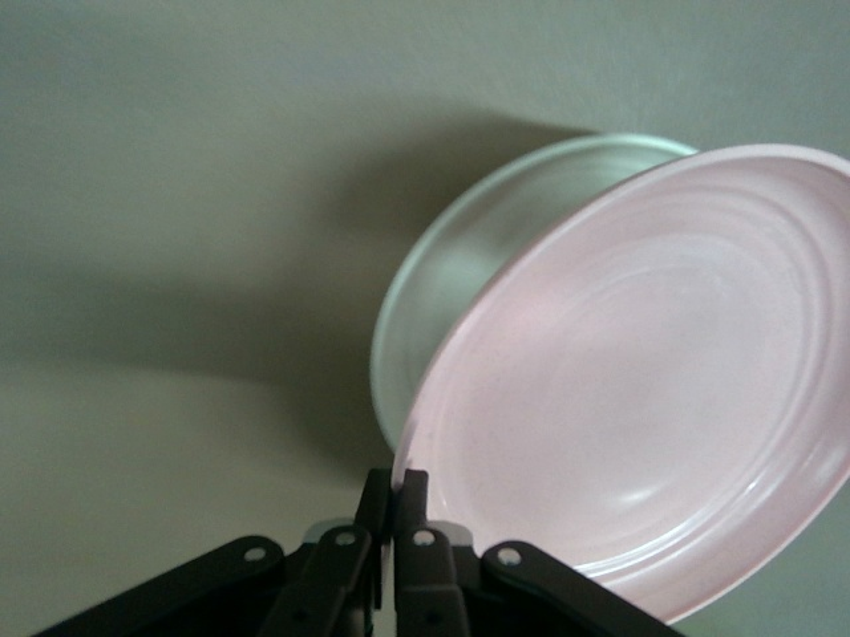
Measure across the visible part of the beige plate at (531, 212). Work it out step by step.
True size ≈ 15.3 cm
Edge pixels: (370, 378), (616, 134)
Size in pixels = √((616 - 370)² + (378 - 134)²) = 346 px
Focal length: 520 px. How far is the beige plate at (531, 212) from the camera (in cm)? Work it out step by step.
Distance = focal length · true size / size in pixels = 520 · 15.3 / 346 = 23.0 cm
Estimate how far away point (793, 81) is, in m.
0.22
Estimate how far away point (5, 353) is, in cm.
21.2
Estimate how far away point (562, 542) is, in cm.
20.1
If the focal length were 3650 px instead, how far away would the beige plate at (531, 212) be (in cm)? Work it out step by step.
Distance = focal length · true size / size in pixels = 3650 · 15.3 / 346 = 161.4 cm
